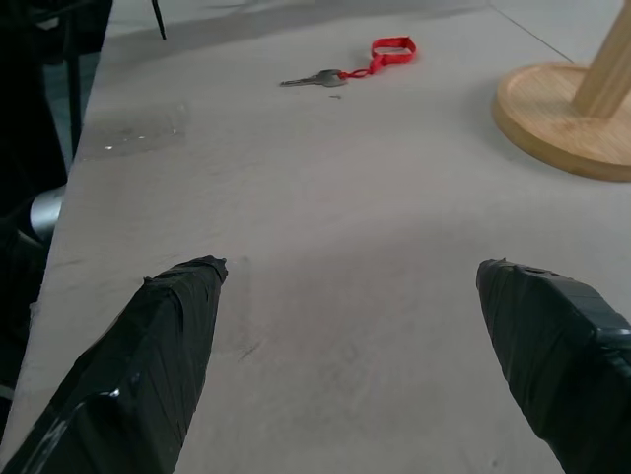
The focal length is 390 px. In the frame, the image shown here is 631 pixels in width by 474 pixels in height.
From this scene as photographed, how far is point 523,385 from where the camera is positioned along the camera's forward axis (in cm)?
7.9

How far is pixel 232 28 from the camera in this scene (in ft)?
1.204

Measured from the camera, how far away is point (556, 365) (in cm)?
6.8

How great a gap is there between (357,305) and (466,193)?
100 mm

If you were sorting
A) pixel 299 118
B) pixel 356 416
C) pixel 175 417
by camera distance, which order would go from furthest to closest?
pixel 299 118 > pixel 356 416 > pixel 175 417

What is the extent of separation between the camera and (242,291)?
179mm

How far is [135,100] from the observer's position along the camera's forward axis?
0.929 ft

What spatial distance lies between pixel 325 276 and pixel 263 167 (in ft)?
0.285

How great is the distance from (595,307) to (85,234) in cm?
21.4

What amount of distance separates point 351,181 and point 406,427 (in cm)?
13.5

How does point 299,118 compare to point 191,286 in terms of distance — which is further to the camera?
point 299,118

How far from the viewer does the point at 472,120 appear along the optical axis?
0.271 metres

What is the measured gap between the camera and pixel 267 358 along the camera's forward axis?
0.522 feet

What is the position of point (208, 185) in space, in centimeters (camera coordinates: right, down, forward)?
(-5.9, -3.0, 22.6)

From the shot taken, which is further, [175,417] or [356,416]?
[356,416]

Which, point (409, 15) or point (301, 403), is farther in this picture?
point (409, 15)

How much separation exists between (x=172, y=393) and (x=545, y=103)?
0.986 ft

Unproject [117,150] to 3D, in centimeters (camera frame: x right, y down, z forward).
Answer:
(-12.2, -5.5, 24.6)

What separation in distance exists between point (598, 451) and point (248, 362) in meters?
0.121

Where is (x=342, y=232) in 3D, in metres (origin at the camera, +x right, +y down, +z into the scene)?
(0.017, -0.002, 0.202)

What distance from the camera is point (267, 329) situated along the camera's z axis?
0.168 meters

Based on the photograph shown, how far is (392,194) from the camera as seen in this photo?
22.1 cm

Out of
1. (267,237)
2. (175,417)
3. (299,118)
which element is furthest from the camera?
(299,118)
